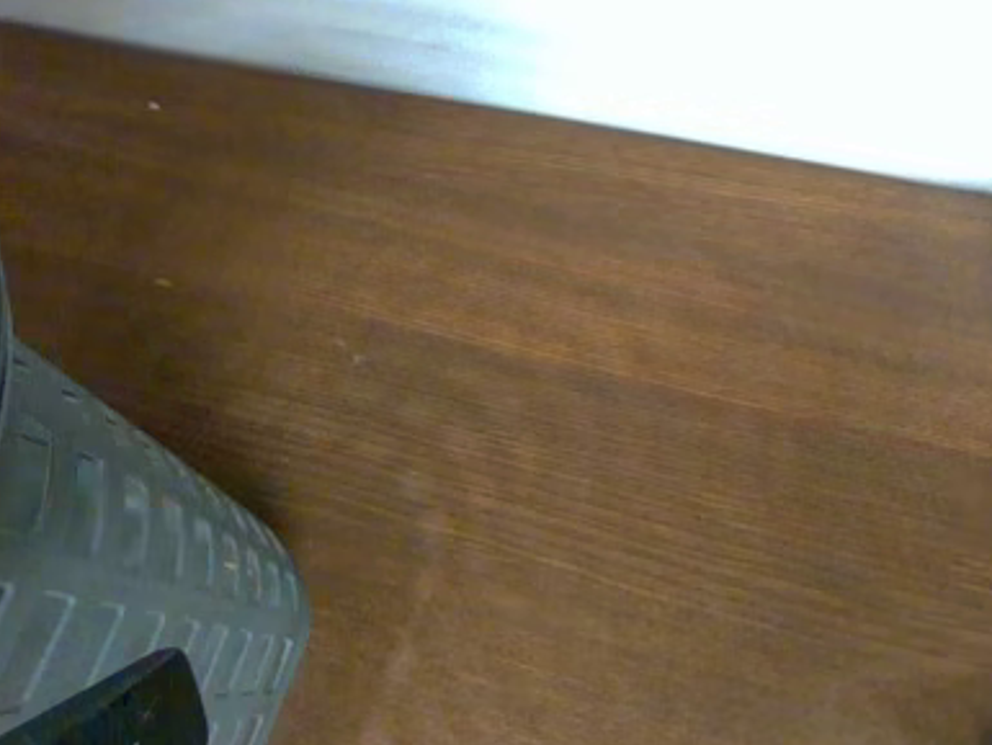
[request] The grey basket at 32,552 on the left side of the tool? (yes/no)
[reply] Yes
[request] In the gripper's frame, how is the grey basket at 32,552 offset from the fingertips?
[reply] 130 mm left, then 40 mm down, then 79 mm forward
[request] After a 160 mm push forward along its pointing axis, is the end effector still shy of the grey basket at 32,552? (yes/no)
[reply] No
